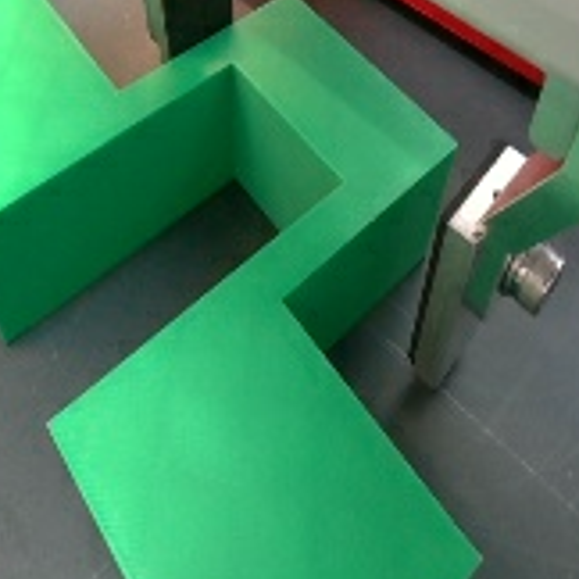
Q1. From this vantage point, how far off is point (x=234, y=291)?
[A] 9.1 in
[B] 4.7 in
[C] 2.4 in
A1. [B]

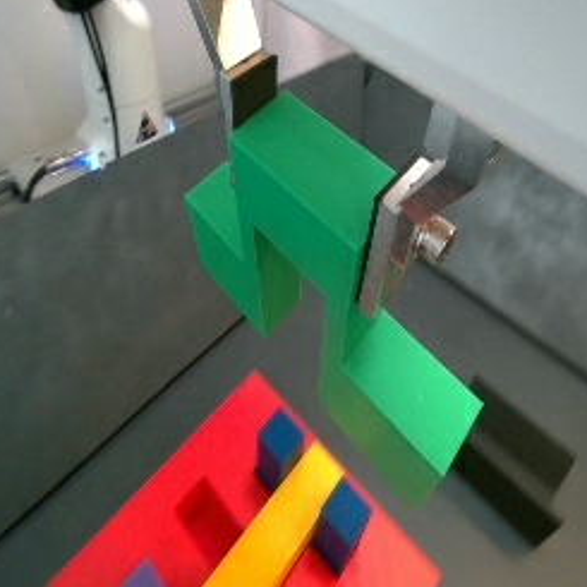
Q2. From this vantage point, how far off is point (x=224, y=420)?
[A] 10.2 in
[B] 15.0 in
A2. [B]

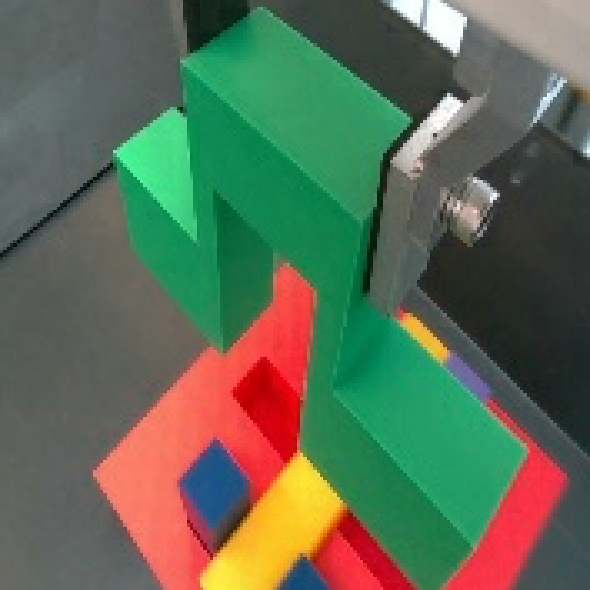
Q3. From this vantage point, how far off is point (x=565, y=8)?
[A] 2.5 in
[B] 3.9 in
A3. [A]

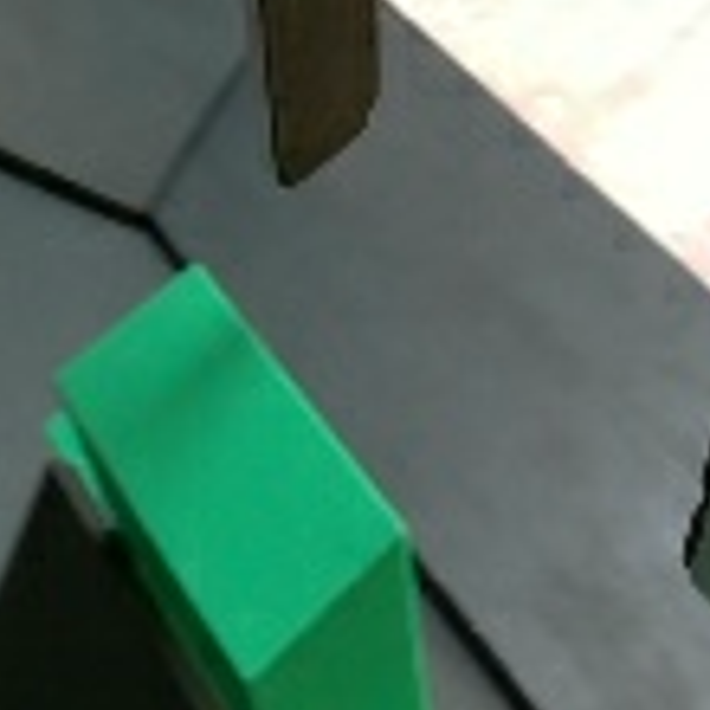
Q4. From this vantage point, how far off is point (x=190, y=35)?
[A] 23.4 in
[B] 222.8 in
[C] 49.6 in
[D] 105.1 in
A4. [A]

